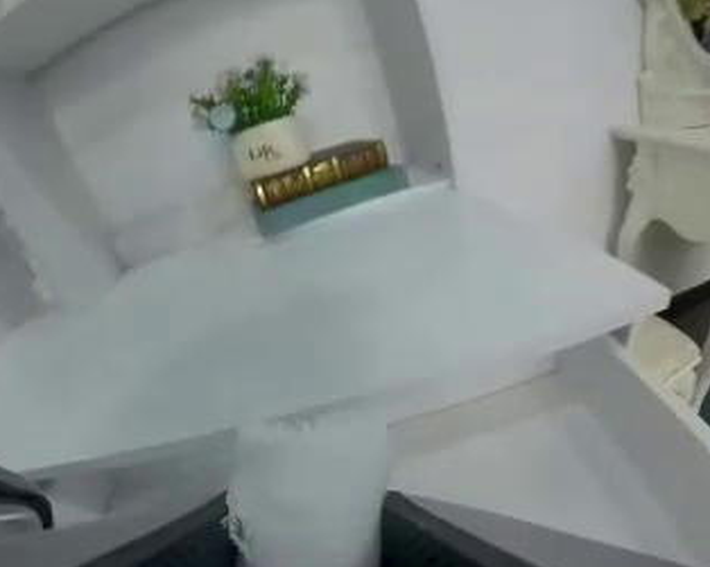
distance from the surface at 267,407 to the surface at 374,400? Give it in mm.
76 mm.
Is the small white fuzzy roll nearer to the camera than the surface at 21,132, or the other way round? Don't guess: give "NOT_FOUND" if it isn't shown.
The small white fuzzy roll.
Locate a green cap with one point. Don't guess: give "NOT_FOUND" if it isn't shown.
NOT_FOUND
